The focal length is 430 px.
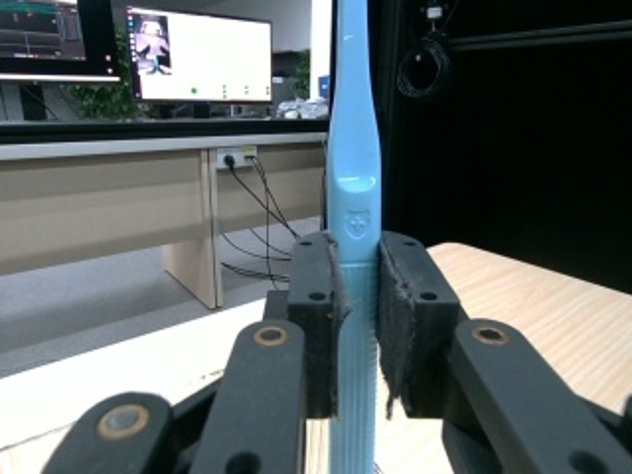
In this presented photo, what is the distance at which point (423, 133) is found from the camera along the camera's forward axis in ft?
4.721

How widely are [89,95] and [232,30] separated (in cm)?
162.8

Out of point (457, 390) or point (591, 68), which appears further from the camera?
point (591, 68)

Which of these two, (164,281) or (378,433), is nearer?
(378,433)

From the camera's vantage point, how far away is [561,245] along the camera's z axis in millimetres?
1150

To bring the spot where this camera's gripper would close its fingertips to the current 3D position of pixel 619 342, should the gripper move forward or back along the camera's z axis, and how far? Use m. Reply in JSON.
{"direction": "forward", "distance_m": 0.306}

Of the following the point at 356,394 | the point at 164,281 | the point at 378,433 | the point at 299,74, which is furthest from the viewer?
the point at 299,74

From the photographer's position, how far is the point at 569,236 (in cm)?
112.8

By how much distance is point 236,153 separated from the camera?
1.568 meters

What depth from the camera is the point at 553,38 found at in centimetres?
105.7

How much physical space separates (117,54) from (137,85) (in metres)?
0.218

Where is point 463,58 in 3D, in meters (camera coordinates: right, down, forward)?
(0.443, -0.538, 1.282)

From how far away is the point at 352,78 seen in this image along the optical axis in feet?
0.302

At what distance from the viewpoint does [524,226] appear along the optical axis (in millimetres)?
1221

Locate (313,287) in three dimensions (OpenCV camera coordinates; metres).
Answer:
(-0.001, 0.009, 0.081)

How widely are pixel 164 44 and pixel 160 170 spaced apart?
1.814ft

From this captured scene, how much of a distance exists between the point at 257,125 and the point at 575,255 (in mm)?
927

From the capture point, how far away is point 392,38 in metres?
1.286

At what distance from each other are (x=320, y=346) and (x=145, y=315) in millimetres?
1819

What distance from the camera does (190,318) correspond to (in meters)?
1.693

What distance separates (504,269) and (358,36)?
22.48 inches

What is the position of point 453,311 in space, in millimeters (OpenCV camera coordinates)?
(24, 13, 75)

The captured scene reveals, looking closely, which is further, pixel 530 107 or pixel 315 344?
pixel 530 107

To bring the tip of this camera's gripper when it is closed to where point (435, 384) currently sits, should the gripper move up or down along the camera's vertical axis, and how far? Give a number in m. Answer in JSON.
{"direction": "down", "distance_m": 0.020}

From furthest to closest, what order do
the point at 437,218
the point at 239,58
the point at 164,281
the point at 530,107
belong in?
the point at 164,281, the point at 239,58, the point at 437,218, the point at 530,107

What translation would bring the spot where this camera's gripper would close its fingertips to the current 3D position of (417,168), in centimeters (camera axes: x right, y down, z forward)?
(34.1, -24.3, 136.4)

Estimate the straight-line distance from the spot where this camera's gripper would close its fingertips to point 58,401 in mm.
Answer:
314
